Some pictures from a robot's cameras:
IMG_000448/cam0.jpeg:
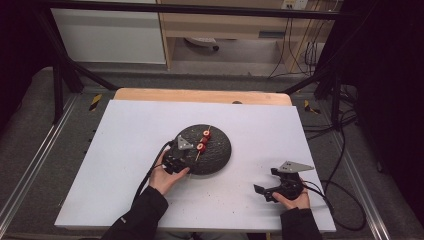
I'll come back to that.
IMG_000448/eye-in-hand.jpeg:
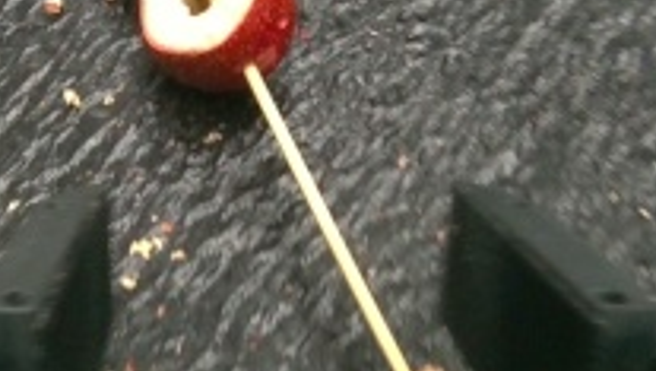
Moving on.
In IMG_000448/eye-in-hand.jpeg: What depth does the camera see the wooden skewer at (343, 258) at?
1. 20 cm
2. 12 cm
2
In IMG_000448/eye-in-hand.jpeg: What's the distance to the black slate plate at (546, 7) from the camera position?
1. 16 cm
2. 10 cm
1
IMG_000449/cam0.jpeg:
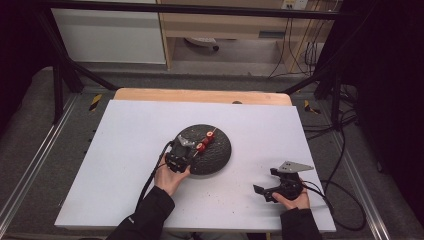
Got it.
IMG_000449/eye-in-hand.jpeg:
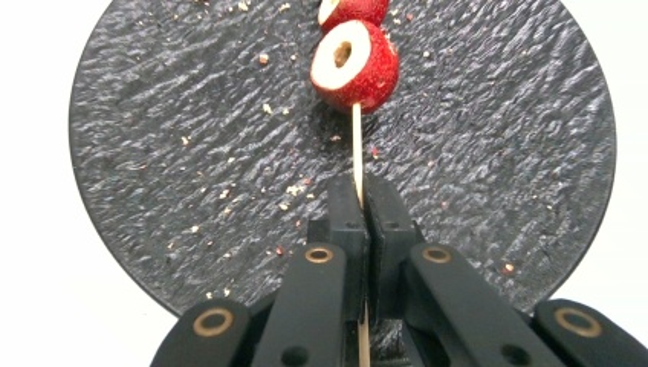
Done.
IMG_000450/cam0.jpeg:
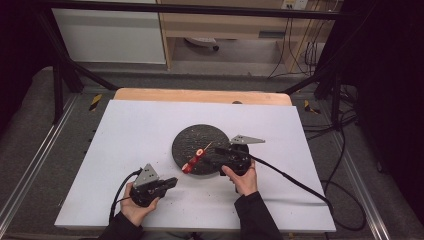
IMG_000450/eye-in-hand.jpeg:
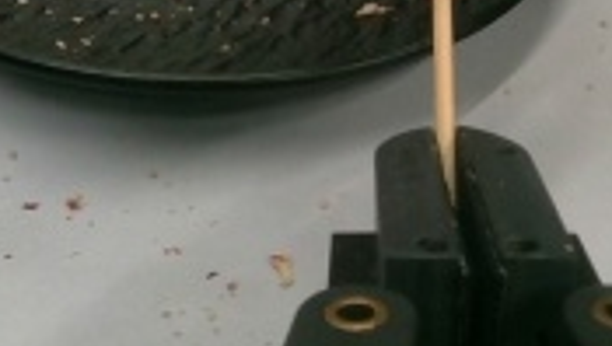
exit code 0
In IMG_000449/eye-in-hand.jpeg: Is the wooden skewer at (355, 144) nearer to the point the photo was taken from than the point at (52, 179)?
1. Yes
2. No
1
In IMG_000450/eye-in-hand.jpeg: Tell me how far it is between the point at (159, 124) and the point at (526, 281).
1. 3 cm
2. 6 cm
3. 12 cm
3
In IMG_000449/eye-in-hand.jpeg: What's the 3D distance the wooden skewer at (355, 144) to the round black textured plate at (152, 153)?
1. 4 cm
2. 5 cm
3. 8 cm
3
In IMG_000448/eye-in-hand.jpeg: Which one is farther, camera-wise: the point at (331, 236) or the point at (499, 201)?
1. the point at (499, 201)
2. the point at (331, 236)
2
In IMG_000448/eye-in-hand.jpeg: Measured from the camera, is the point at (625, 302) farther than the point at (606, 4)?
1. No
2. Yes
1
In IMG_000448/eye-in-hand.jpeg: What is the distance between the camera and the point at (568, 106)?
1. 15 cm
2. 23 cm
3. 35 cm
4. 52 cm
1
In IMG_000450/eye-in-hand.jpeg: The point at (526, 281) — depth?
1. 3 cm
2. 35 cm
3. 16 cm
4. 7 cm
4
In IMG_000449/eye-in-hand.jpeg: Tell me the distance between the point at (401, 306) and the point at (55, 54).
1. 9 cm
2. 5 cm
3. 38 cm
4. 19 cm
4
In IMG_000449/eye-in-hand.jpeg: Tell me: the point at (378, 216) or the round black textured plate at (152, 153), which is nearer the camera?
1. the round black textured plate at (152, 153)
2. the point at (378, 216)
2
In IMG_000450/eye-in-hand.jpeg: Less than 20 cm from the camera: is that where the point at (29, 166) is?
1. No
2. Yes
2
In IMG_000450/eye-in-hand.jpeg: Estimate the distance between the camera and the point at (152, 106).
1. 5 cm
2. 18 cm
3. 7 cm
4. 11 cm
2
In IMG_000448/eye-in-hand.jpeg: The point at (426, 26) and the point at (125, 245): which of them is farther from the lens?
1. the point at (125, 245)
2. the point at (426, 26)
2
